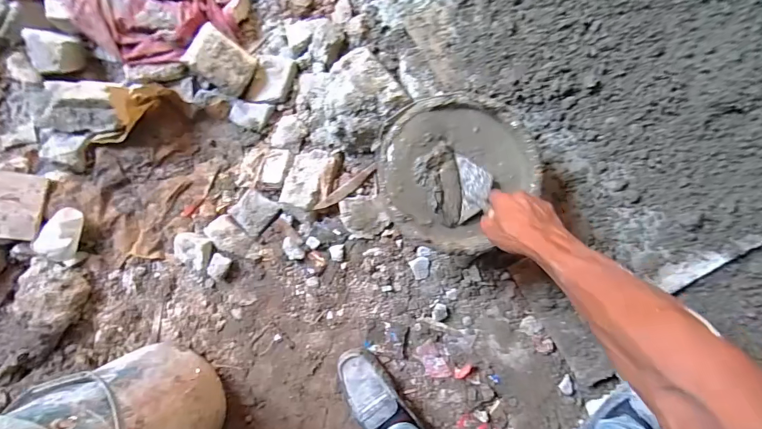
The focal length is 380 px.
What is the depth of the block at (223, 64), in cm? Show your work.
Edges: (191, 42), (250, 82)
Actual size ≈ 14.0 cm
Size in pixels = √((250 - 191)² + (82 - 42)²) = 71 px
Distance = focal length · actual size / size in pixels = 380 · 14.0 / 71 = 74.9 cm
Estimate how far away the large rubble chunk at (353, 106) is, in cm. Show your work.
Edges: (309, 138), (405, 92)
Actual size ≈ 21.1 cm
Size in pixels = √((405 - 309)² + (138 - 92)²) = 106 px
Distance = focal length · actual size / size in pixels = 380 · 21.1 / 106 = 75.6 cm
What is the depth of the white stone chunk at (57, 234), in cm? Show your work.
Edges: (73, 207), (48, 259)
Actual size ≈ 11.6 cm
Size in pixels = √((73 - 48)² + (259 - 207)²) = 58 px
Distance = focal length · actual size / size in pixels = 380 · 11.6 / 58 = 76.0 cm
